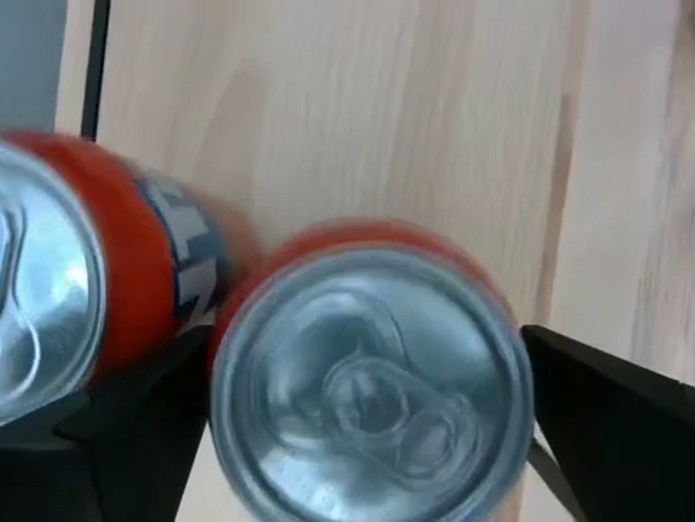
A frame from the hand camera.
Quick one: fingertip distance to the upright orange can at x=368, y=384? Tell me briefly.
The upright orange can at x=368, y=384 sits 29 millimeters from the gripper's fingertips.
